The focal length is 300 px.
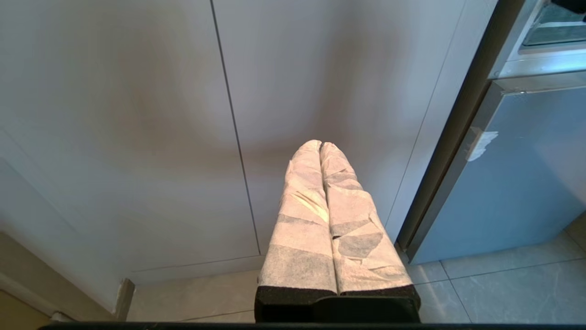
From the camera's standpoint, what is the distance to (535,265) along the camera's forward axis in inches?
43.32

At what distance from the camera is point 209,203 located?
0.781m

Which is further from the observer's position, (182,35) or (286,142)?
(286,142)

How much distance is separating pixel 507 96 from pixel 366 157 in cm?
32.0

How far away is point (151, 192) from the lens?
0.712m

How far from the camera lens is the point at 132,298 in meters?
1.004

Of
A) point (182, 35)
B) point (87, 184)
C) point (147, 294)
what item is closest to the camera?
point (182, 35)

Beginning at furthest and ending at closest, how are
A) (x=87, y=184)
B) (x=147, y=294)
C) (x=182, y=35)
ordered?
(x=147, y=294) → (x=87, y=184) → (x=182, y=35)

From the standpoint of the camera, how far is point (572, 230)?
118.6 cm

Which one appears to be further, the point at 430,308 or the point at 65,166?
the point at 430,308

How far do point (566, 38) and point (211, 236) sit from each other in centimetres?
98.0

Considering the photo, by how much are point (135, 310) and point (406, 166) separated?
3.207ft

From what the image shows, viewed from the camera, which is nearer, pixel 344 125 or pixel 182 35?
pixel 182 35

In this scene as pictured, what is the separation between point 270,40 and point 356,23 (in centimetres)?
15.4

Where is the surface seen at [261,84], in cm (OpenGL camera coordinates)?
(-5.9, 16.1, -56.5)

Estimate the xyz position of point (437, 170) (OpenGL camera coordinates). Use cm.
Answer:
(41.0, -0.4, -83.4)

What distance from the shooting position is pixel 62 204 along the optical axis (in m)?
0.675

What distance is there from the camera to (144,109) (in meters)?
0.557

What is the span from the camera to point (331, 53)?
546mm

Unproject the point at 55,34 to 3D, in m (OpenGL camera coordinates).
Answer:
(-0.356, 0.202, -0.443)

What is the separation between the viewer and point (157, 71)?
0.512 m

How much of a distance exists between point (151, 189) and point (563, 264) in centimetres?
143.8

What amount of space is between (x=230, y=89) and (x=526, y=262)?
49.28 inches
